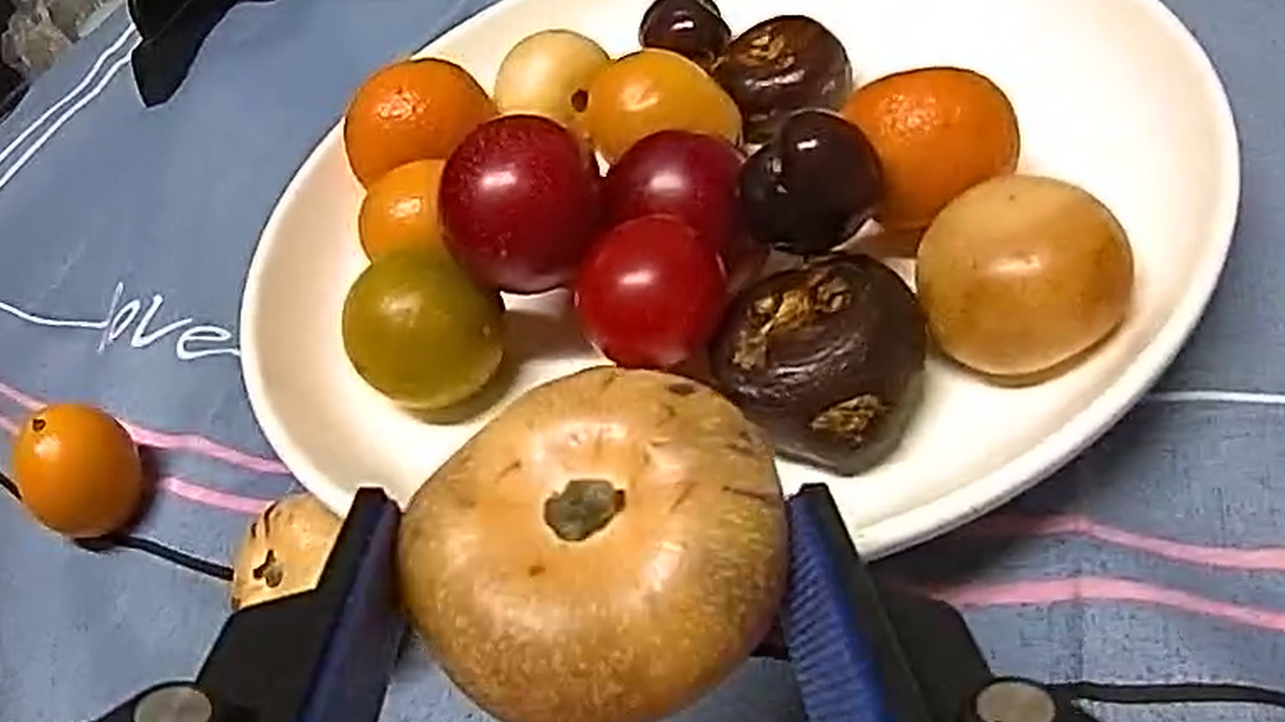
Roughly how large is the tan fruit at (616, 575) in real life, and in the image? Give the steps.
True size ≈ 4.2 cm
Edges: (495, 414), (706, 695)
Apparent size = sqrt((706 - 495)^2 + (695 - 414)^2) = 351 px
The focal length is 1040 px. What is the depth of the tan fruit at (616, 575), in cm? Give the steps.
Depth = focal length * true size / apparent size = 1040 * 4.2 / 351 = 12.4 cm
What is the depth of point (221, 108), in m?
0.423
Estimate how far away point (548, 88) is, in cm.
30.2
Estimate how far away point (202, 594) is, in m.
0.240
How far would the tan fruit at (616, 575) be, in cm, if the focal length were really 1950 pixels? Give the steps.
Depth = focal length * true size / apparent size = 1950 * 4.2 / 351 = 23.3 cm
